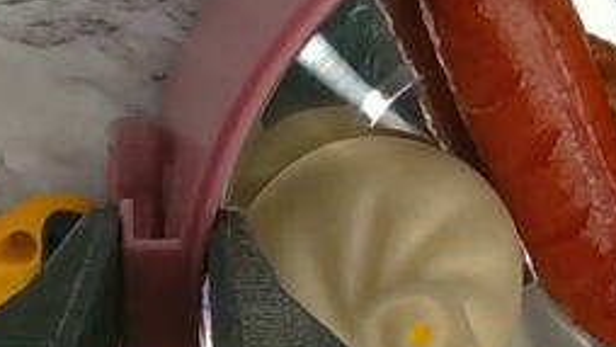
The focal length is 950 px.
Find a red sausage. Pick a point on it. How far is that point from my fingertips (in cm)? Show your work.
Where the fingertips would meet: pixel (166, 234), depth ≈ 14.9 cm
Red sausage: pixel (571, 180), depth ≈ 17.5 cm
Forward = object depth - fingertip depth = 17.5 - 14.9 = 2.6 cm
Right of the fingertips ≈ 7.4 cm
Down from the fingertips ≈ -0.6 cm
Total distance = √(forward² + right² + down²) = √(2.6² + 7.4² + (-0.6)²) = 7.9 cm
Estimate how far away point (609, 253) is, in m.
0.177
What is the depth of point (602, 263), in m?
0.178
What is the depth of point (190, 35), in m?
0.194
